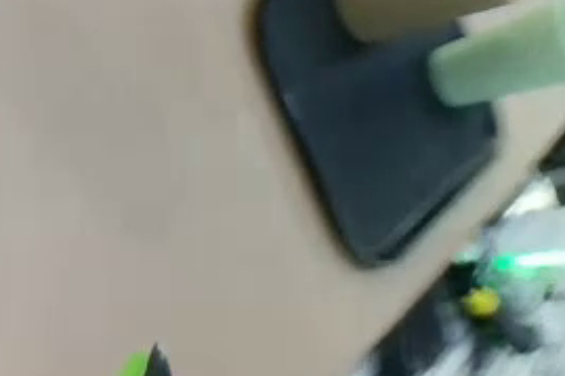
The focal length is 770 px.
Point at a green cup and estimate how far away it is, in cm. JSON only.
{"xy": [551, 45], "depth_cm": 70.6}
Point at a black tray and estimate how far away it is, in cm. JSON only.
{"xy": [387, 152], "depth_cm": 70.1}
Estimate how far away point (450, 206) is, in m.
0.749
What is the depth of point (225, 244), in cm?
51.8
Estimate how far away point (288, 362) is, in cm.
53.1
